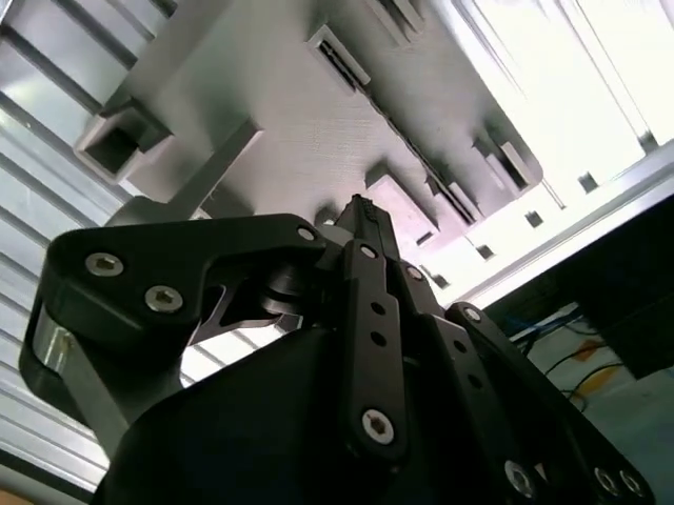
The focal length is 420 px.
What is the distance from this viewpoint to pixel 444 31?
0.727 feet

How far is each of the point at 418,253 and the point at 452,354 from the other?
0.682ft

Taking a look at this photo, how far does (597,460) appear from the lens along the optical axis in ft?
0.273

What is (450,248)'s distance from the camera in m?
0.301

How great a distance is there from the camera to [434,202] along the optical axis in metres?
0.273

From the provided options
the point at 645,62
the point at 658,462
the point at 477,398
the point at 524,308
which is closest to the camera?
the point at 477,398

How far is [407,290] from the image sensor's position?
118 millimetres

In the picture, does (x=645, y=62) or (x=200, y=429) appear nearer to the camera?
(x=200, y=429)

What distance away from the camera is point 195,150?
10.37 inches

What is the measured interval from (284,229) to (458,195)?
16.0 centimetres

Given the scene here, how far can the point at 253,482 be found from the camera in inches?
2.24

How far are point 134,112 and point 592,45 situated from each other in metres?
0.261

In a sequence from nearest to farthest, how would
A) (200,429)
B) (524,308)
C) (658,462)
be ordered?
1. (200,429)
2. (524,308)
3. (658,462)

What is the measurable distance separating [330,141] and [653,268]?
0.975 m

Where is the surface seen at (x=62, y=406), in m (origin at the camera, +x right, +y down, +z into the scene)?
(-0.055, 0.032, 0.084)

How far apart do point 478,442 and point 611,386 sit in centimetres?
156.6

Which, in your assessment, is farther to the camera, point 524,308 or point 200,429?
point 524,308

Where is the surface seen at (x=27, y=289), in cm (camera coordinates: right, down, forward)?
(-25.2, 3.3, 33.7)

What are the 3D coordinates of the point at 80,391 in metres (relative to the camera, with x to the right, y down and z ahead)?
(-0.046, 0.026, 0.075)

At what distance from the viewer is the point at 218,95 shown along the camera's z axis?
24.5 cm

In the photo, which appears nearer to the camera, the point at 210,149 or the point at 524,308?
the point at 210,149

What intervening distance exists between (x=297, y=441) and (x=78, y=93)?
0.899 feet

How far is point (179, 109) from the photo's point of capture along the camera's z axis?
0.822ft
